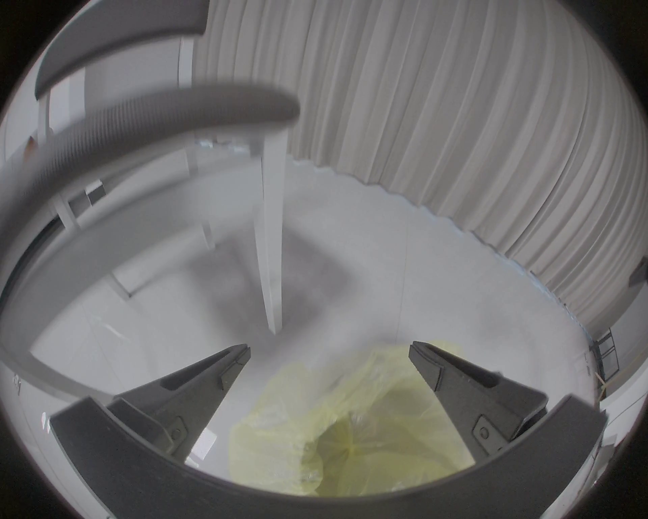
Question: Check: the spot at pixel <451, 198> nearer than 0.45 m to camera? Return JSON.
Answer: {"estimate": false}

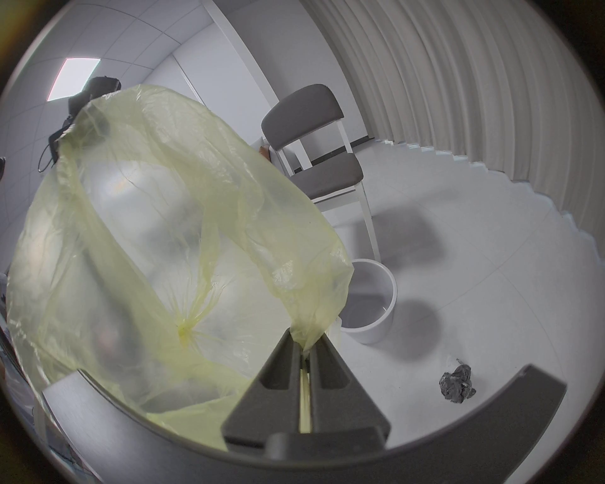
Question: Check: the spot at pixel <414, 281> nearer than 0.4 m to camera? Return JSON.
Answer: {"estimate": false}

